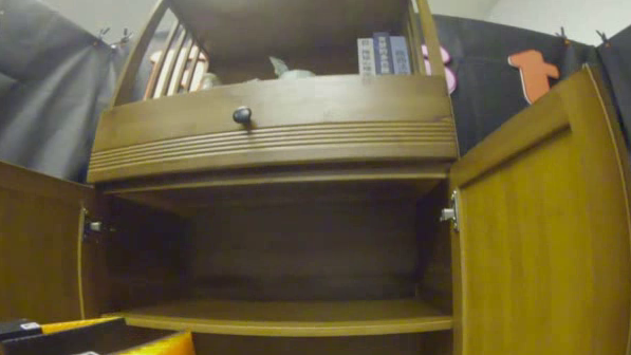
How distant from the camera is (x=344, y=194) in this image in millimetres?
614

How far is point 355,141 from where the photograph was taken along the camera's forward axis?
18.11 inches

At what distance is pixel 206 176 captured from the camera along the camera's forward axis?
483mm

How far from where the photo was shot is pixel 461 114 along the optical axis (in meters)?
0.904

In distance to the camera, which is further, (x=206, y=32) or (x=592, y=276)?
(x=206, y=32)

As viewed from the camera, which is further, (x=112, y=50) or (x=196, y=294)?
(x=112, y=50)

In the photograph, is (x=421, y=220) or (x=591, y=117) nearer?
(x=591, y=117)

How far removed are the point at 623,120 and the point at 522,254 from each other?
108.6 cm

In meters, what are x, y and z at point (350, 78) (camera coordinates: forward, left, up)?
(0.492, -0.048, 0.171)

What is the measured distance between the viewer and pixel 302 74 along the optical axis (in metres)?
0.674

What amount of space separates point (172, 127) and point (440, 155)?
1.326ft

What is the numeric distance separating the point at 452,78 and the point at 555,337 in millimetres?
940

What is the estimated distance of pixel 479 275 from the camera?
34.6cm

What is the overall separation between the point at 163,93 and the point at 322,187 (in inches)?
20.74

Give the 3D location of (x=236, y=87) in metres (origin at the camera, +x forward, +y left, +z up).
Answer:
(0.511, 0.127, 0.164)

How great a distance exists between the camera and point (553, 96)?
0.691 ft

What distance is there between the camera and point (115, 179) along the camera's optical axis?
488mm
